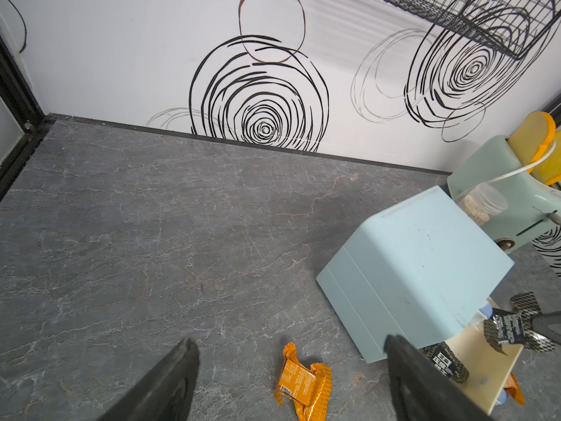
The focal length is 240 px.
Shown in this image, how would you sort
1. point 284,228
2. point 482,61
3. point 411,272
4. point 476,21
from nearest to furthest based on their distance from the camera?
point 411,272
point 284,228
point 476,21
point 482,61

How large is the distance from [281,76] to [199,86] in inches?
6.49

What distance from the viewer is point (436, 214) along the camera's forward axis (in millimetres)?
296

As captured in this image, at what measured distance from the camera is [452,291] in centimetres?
23.0

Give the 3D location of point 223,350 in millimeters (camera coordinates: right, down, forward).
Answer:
(-71, 165, 299)

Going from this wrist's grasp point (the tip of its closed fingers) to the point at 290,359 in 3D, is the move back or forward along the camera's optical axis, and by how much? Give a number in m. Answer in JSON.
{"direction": "forward", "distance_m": 0.201}

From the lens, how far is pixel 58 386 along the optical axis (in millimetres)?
249

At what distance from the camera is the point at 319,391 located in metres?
0.283

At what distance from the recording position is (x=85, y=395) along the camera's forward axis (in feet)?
0.817

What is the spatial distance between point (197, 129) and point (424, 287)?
0.513m

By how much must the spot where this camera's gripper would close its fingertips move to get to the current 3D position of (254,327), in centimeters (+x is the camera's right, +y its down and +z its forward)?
(-3.9, 9.9, 22.8)

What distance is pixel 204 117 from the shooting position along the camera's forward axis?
522mm

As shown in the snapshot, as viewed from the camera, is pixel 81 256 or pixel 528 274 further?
pixel 528 274

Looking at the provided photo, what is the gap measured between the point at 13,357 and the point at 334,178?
542 mm

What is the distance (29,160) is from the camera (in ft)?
1.262

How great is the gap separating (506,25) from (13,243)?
0.922 m

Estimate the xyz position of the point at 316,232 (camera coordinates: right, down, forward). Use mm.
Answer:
(69, 40, 444)

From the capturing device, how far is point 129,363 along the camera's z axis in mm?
272

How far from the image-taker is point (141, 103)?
0.485 meters

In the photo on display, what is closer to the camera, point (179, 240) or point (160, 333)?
point (160, 333)

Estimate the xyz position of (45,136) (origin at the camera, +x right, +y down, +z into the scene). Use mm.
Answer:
(-396, -117, 419)

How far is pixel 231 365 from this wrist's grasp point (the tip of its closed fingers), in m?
0.243

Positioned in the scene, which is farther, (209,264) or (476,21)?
(476,21)

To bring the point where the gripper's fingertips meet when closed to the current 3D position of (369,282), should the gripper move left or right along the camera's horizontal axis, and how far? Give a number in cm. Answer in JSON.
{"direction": "right", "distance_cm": 10.2}

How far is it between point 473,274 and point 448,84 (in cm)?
50.6

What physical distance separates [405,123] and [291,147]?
0.311 meters

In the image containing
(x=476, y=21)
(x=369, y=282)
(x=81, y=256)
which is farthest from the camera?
(x=476, y=21)
